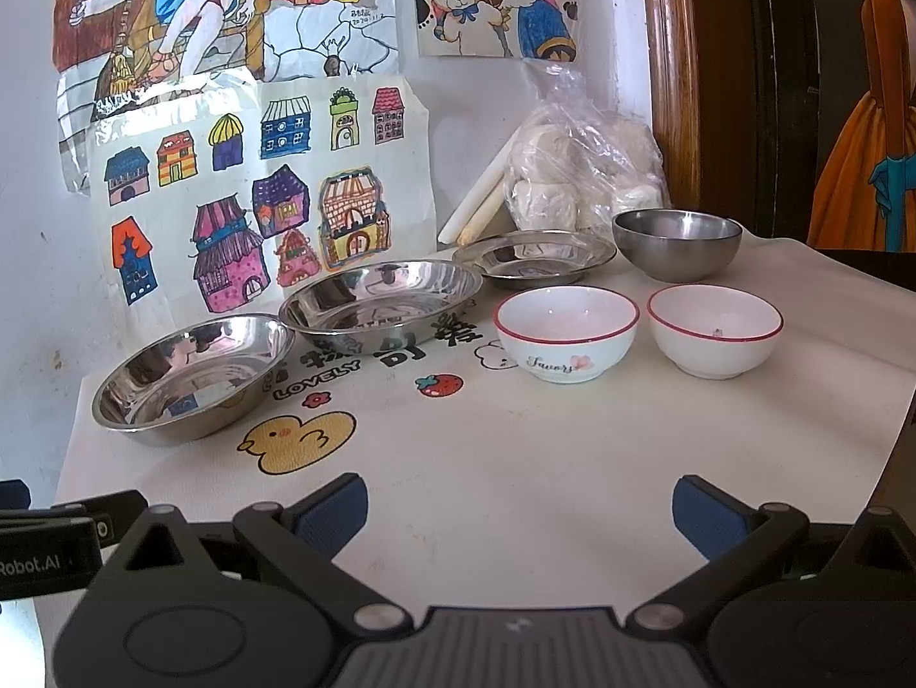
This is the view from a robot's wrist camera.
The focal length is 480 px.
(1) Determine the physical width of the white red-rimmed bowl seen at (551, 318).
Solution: Around 7.8 cm
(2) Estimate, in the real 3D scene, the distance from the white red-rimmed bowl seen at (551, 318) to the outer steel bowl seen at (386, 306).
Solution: Around 15.7 cm
